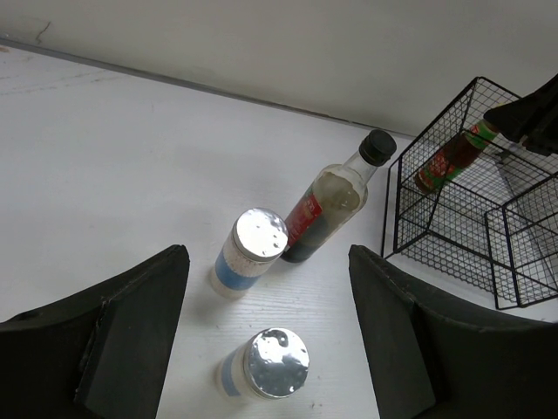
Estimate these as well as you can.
how much farther is the point at (283,166) compared to the point at (215,326)
[cm] about 17.0 centimetres
Checking: how far is the point at (189,300) from the point at (387,213) (cm)? about 38.4 centimetres
Distance, the point at (299,158) to the point at (357,113) (cm)? about 20.5 centimetres
How far does the point at (159,208) sit from the point at (215,326) (cm)? about 18.1 centimetres
How far away does the point at (387,213) sit from the point where this was shot (cm)? about 62.6 centimetres
Which is nearer to the camera, would you say: the point at (159,208) or the point at (299,158)? the point at (159,208)
